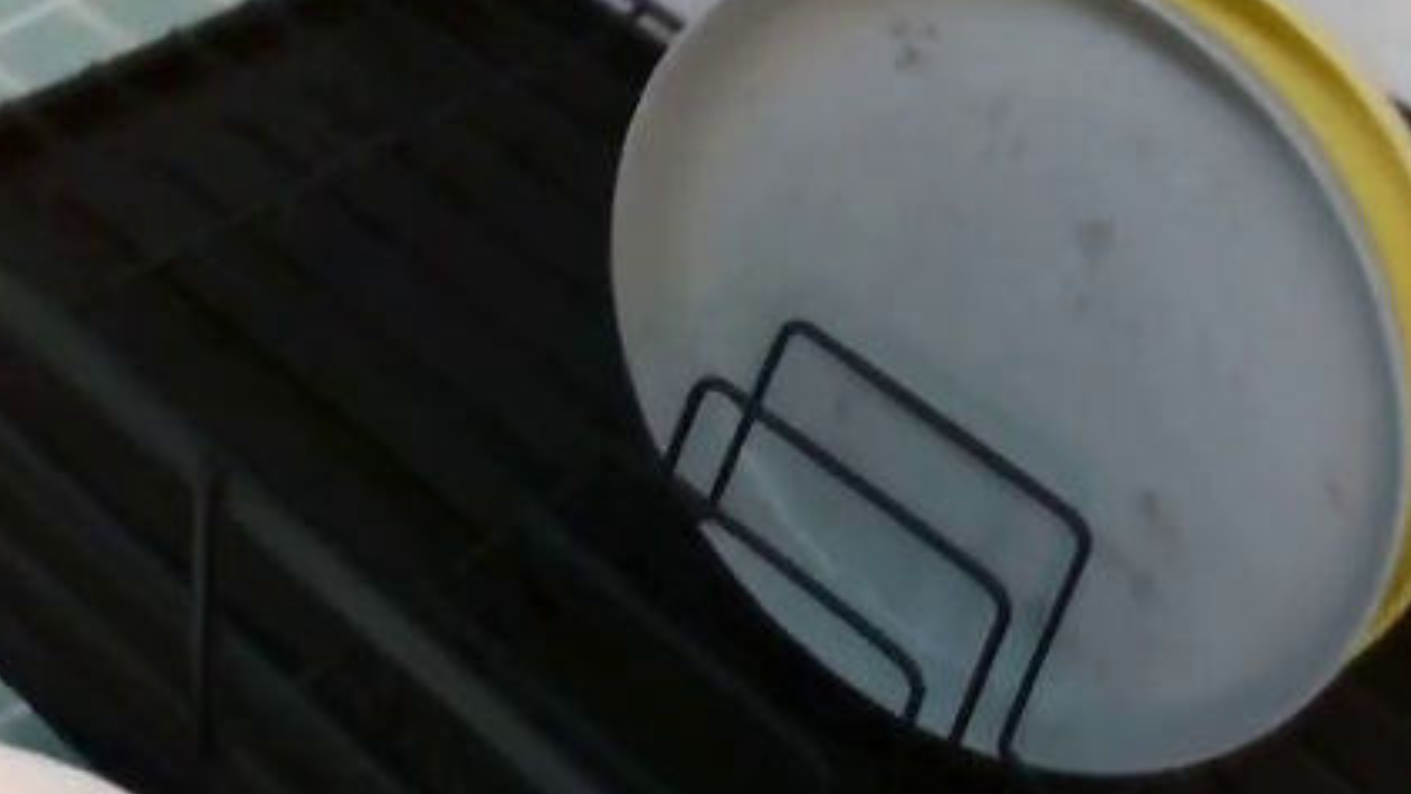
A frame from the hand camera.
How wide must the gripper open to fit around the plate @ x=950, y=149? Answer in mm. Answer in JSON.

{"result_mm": 185}

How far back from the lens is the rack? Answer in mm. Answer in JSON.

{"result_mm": 519}

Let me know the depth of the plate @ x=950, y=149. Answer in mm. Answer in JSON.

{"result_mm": 412}

